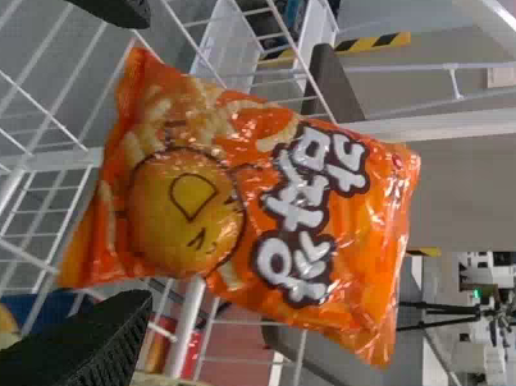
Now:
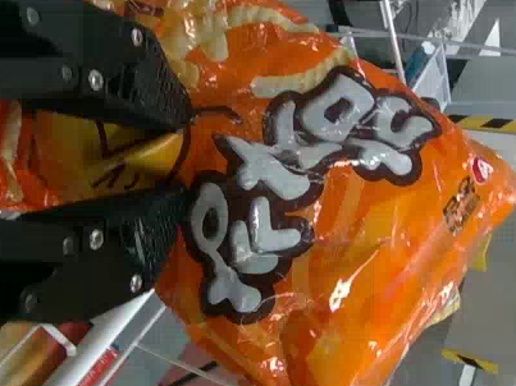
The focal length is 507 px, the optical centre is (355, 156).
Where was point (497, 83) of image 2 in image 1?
[376, 2]
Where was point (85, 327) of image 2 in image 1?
[173, 323]
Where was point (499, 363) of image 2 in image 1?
[440, 246]
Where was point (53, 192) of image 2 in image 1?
[160, 254]
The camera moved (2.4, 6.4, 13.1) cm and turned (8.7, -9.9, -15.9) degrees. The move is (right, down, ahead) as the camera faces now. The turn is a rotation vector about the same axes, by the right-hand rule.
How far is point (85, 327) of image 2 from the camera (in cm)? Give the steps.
In image 1: (173, 323)
Lens distortion: small
With the camera's turn undone = (173, 323) rotated by (-8.7, 9.9, 15.9) degrees = (210, 355)
Shift in x = 210 - 85 = 125 px
Pixels from centre = 210 - 355 = -145 px
Depth = (focal length × move right - pixels from centre × move ahead) / shift = (507 × 2.4 - (-145) × 13.1) / 125 = (1216.8 - (-1899.5)) / 125 = 3116.3 / 125 = 24.9 cm
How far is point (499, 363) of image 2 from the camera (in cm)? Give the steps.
In image 1: (440, 246)
Lens distortion: small
With the camera's turn undone = (440, 246) rotated by (-8.7, 9.9, 15.9) degrees = (496, 368)
Shift in y = 368 - 363 = 5 px, too small to triangulate
Depth ≈ 195.1 cm
